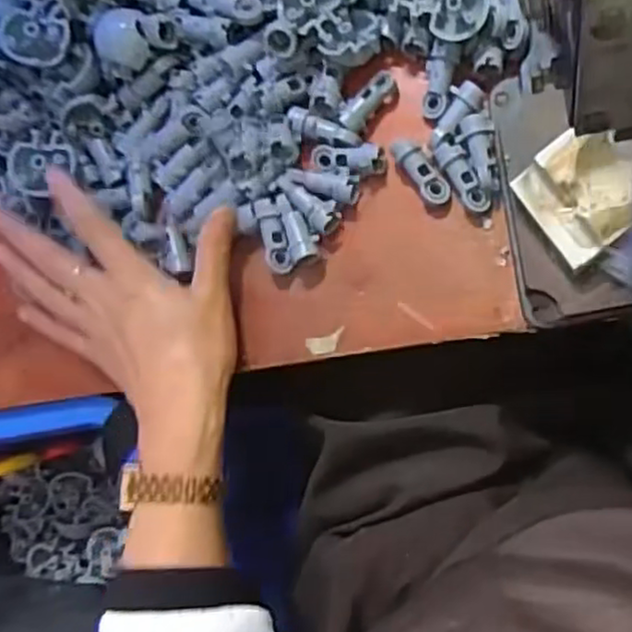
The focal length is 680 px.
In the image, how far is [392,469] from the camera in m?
0.439

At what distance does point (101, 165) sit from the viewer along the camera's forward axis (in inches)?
18.23

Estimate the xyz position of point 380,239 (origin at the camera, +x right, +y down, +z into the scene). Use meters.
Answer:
(0.044, -0.045, 0.413)

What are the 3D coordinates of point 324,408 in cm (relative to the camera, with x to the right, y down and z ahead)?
(1.2, 6.8, 50.0)

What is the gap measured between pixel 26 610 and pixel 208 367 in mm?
266

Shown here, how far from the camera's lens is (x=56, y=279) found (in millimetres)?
438

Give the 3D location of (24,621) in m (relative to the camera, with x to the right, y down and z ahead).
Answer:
(-0.193, 0.217, 0.530)

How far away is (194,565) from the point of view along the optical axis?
379 millimetres

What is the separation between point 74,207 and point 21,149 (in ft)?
0.194

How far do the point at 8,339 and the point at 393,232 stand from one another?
0.252 m

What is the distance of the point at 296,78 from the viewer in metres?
0.428

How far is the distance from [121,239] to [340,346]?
0.136 metres

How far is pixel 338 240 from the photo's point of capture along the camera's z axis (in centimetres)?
42.0

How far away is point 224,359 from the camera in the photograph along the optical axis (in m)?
0.400

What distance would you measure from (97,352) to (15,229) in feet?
0.286

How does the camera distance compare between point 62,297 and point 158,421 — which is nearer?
point 158,421

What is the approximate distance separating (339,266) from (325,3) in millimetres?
153

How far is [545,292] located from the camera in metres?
0.346

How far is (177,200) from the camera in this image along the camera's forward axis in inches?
17.51
